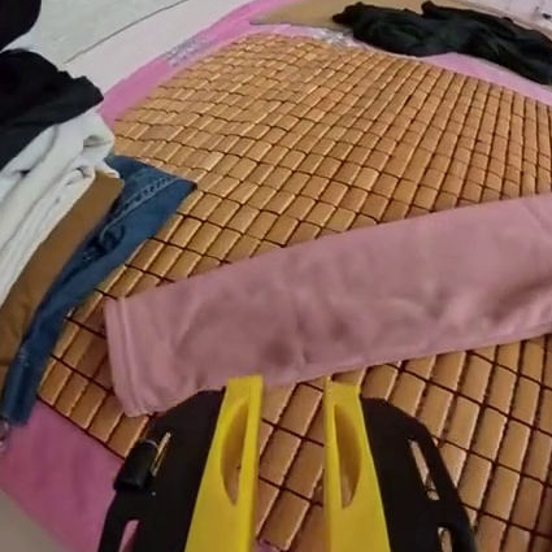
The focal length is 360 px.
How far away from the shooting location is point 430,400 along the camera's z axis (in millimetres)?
257

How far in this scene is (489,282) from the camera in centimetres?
30.1

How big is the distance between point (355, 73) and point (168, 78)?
0.346m

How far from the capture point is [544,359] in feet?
0.887

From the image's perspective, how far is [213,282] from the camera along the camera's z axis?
0.325m

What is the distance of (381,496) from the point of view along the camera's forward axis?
69 mm

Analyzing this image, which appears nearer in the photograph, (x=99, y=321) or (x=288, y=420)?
(x=288, y=420)

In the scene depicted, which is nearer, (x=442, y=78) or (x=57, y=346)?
(x=57, y=346)

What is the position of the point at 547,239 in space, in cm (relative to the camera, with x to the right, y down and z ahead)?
(26.9, -5.3, 31.3)

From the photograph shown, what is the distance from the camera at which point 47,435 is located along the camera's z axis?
0.891 ft

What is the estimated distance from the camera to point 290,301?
1.009ft

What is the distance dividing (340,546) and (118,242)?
1.077ft

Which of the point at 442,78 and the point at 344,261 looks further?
the point at 442,78

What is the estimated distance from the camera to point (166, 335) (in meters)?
0.301

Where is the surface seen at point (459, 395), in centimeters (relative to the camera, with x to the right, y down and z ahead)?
(14.7, 8.8, 25.8)

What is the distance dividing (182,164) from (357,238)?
0.266 metres

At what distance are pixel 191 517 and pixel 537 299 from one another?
344mm

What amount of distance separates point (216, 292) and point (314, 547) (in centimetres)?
21.9

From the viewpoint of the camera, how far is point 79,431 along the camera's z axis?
0.271 meters

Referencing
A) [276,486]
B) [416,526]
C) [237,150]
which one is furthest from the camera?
[237,150]

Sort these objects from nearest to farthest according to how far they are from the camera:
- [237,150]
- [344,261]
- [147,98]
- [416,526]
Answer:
[416,526]
[344,261]
[237,150]
[147,98]

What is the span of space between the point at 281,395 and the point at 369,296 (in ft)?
0.364

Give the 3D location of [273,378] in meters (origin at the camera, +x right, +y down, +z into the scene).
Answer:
(-0.002, 0.079, 0.278)
